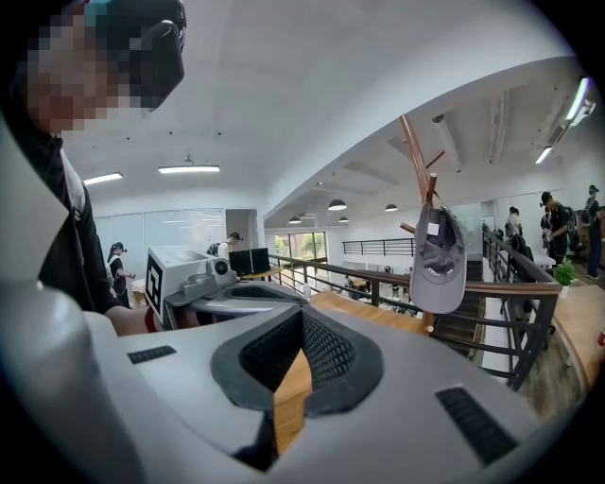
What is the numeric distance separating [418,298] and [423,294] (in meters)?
0.018

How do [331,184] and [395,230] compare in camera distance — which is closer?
[331,184]

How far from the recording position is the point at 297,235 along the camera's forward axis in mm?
7192

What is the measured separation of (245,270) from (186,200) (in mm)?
2559

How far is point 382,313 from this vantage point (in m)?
0.908

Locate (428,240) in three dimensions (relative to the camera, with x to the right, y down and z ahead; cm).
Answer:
(33.5, 0.4, 31.4)

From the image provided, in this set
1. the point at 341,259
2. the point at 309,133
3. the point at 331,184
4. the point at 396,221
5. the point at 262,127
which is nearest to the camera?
the point at 309,133

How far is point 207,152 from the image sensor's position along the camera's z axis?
8.970 ft

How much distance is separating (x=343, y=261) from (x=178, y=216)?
7912 mm

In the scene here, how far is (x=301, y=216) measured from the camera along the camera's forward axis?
6474 millimetres

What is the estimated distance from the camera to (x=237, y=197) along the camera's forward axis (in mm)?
3574

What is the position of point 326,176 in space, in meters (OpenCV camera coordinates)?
(0.294, -0.823, 1.776)

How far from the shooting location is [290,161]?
2.287 m

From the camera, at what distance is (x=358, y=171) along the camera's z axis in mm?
4328

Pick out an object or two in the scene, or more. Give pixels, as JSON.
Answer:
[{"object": "dark railing", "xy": [515, 302]}]

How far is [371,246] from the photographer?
7.197 meters

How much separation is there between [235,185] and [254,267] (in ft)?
7.866
